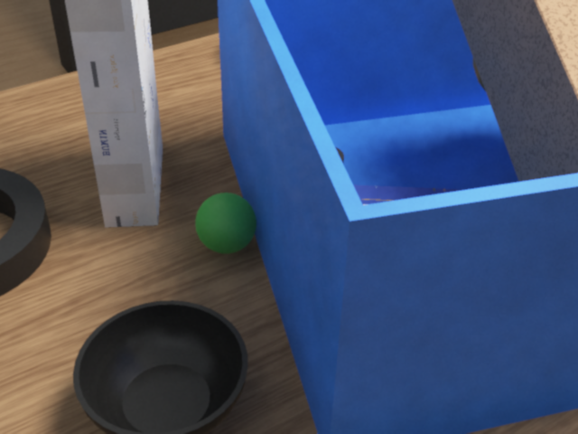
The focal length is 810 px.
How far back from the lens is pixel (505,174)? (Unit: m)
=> Looks like 0.604 meters.
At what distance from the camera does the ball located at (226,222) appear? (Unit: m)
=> It's about 0.512 meters away.
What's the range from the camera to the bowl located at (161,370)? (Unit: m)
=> Around 0.461 meters.
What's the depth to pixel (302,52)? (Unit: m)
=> The depth is 0.598 meters.
